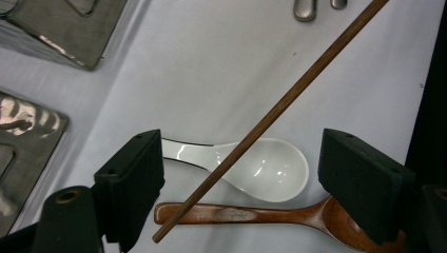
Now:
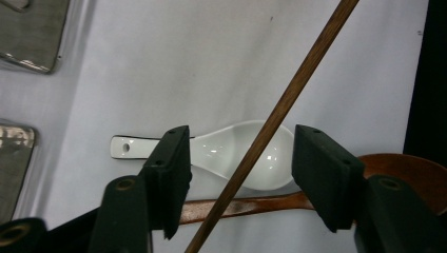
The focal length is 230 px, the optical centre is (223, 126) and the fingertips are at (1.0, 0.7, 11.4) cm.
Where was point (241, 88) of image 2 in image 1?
[260, 108]
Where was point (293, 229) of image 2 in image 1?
[290, 244]
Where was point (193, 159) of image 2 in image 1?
[208, 165]
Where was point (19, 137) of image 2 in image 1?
[52, 121]
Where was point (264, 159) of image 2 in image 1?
[274, 173]
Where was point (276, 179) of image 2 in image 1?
[283, 193]
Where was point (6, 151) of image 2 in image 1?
[37, 132]
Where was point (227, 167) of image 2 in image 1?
[240, 177]
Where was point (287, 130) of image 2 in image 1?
[297, 150]
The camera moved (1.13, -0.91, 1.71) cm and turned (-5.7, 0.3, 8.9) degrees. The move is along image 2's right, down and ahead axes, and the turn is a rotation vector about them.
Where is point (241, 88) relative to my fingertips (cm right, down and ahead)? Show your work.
Same point in image 1: (260, 108)
Lens distortion: small
With the camera's turn undone = (260, 108) rotated by (5.7, -0.3, -8.9) degrees = (254, 79)
Disparity in x = 254 − 241 = 13 px
Pixels from centre = 254 − 223 = 31 px
Depth = (focal length × move right − pixels from centre × move ahead) / disparity = (230 × 1.13 − 31 × 1.71) / 13 = (259.9 − 53.01) / 13 = 206.89 / 13 = 15.9 cm
Right of the camera = (x − centre x) × depth / focal length = (241 − 223) × 15.9 / 230 = 1.2 cm
Down from the camera = (y − centre y) × depth / focal length = (88 − 126) × 15.9 / 230 = -2.6 cm
Offset = (right, down, depth) − fingertips = (1.2, -2.6, 15.9) − (1.0, 0.7, 11.4) = (0.2, -3.3, 4.5) cm
Would closing now pinch that exact spot? no
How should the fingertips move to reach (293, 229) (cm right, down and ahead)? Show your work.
Same point in image 1: (290, 244)
Lens distortion: small
With the camera's turn undone = (290, 244) rotated by (5.7, -0.3, -8.9) degrees = (301, 205)
Disparity in y = 205 − 229 = -24 px
Pixels from centre = 205 − 126 = 79 px
Depth = (focal length × move down − pixels from centre × move ahead) / disparity = (230 × (-0.91) − 79 × 1.71) / (-24) = (-209.3 − 135.09) / (-24) = -344.39 / (-24) = 14.3 cm
Right of the camera = (x − centre x) × depth / focal length = (293 − 223) × 14.3 / 230 = 4.4 cm
Down from the camera = (y − centre y) × depth / focal length = (229 − 126) × 14.3 / 230 = 6.4 cm
Offset = (right, down, depth) − fingertips = (4.4, 6.4, 14.3) − (1.0, 0.7, 11.4) = (3.4, 5.7, 2.9) cm
Would closing now pinch that exact spot? no
